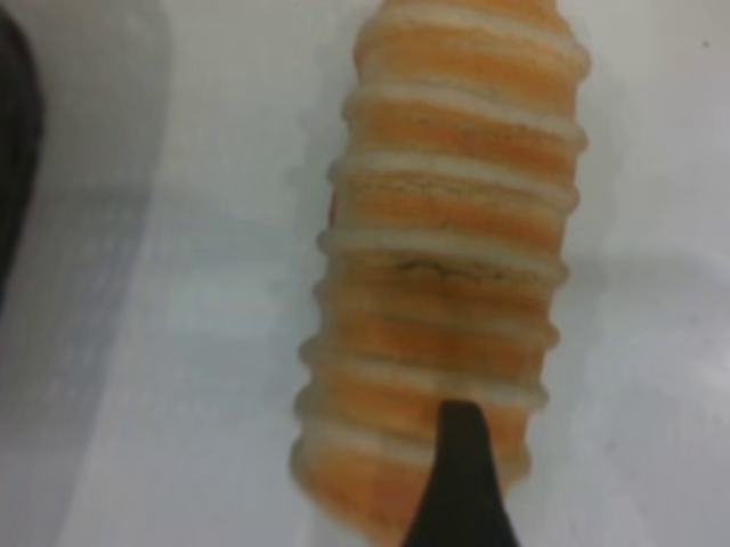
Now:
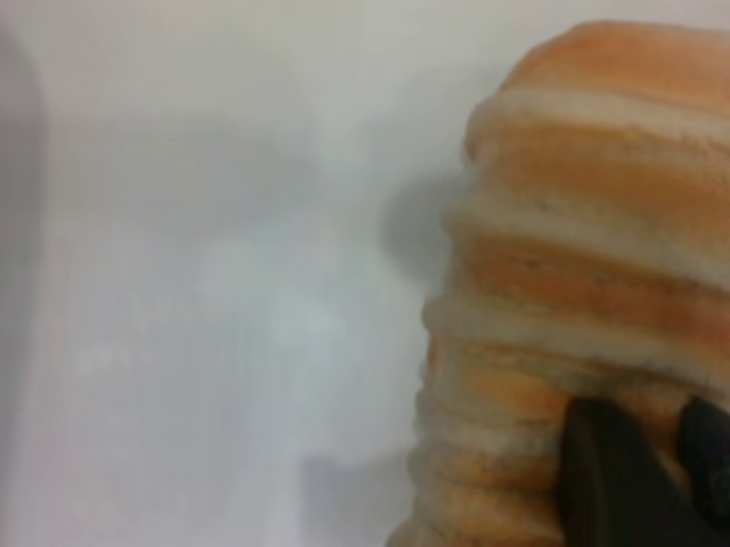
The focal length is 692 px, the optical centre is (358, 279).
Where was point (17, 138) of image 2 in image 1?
[133, 73]
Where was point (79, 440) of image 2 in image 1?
[170, 324]
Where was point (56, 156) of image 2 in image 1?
[164, 88]
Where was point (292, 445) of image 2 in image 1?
hidden
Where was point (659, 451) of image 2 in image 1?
on the gripper
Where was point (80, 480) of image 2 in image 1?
[169, 358]
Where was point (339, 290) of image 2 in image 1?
hidden
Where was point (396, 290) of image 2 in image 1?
hidden
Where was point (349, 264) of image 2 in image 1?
hidden
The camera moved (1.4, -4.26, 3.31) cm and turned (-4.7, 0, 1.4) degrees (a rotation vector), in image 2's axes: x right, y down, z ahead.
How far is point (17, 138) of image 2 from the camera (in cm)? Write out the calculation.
Match in image 1: (133, 73)
Lens distortion: small
With the camera's turn undone = (133, 73) rotated by (4.7, 0, -1.4) degrees = (121, 15)
Shift in y = 15 − 138 = -123 px
Pixels from centre = 15 − 279 = -264 px
Depth = (focal length × move down − pixels from centre × move ahead) ÷ shift = (692 × (-4.26) − (-264) × 3.31) ÷ (-123) = (-2947.92 − (-873.84)) ÷ (-123) = -2074.08 ÷ (-123) = 16.9 cm
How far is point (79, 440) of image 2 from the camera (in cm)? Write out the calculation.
Match in image 1: (170, 324)
Lens distortion: small
With the camera's turn undone = (170, 324) rotated by (4.7, 0, -1.4) degrees = (171, 272)
Shift in y = 272 − 440 = -168 px
Pixels from centre = 272 − 279 = -7 px
Depth = (focal length × move down − pixels from centre × move ahead) ÷ shift = (692 × (-4.26) − (-7) × 3.31) ÷ (-168) = (-2947.92 − (-23.17)) ÷ (-168) = -2924.75 ÷ (-168) = 17.4 cm
